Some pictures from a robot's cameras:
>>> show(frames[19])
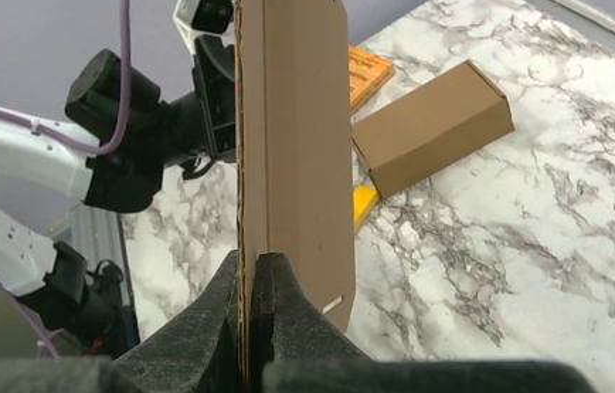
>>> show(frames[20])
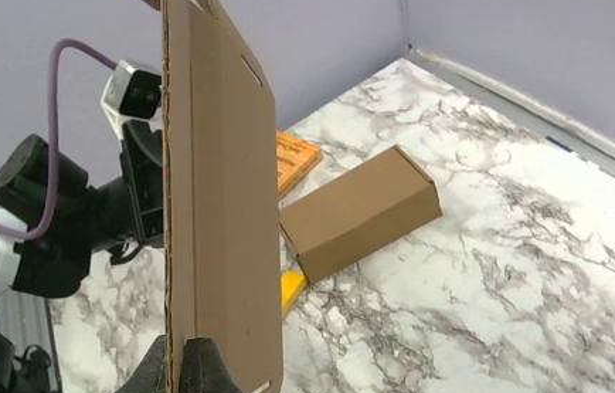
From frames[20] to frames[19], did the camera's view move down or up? Down
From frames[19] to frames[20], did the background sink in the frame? Yes
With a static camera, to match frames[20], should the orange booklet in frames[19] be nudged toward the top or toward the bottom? Toward the bottom
